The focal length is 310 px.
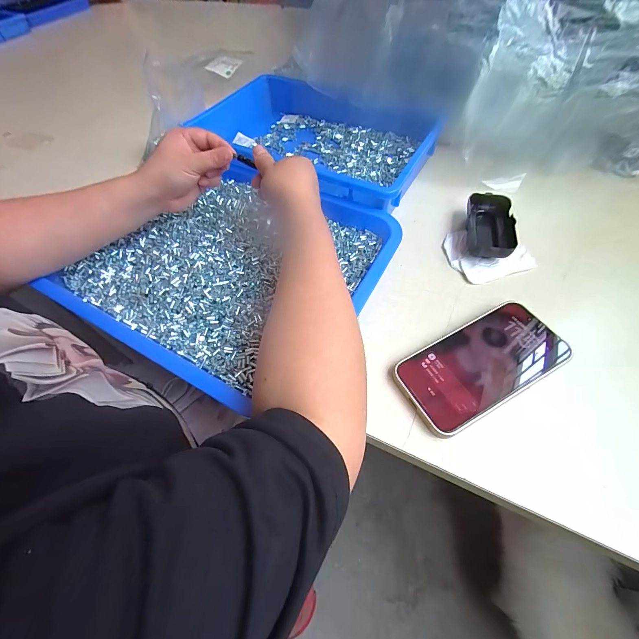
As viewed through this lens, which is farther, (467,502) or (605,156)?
(467,502)

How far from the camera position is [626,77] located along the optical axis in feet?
1.32

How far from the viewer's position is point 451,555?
801 mm

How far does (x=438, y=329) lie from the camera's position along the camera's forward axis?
33.2 cm

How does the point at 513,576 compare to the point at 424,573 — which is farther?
the point at 424,573

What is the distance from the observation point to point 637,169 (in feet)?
1.52

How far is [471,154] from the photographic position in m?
0.51

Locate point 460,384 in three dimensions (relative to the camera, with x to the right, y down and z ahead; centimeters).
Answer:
(13.2, 6.1, 29.1)

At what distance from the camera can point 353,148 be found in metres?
0.54

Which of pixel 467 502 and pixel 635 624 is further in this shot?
pixel 467 502

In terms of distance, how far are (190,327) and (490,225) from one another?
1.362 feet

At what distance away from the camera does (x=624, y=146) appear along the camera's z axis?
1.495 ft

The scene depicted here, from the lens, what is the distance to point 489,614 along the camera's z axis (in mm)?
718

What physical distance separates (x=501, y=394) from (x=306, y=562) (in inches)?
8.85

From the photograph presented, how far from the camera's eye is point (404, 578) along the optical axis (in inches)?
31.81

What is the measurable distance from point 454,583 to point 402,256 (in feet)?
2.82

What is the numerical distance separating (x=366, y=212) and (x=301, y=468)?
13.04 inches

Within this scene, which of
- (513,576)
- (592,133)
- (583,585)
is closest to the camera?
(592,133)

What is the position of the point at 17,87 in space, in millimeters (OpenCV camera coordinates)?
(-1386, -1065, 1429)

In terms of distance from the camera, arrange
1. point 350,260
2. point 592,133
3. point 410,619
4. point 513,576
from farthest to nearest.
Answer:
point 410,619
point 513,576
point 592,133
point 350,260

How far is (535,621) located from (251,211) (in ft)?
2.94

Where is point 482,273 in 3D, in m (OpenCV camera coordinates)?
(0.196, -0.056, 0.376)

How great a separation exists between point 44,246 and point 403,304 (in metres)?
0.41
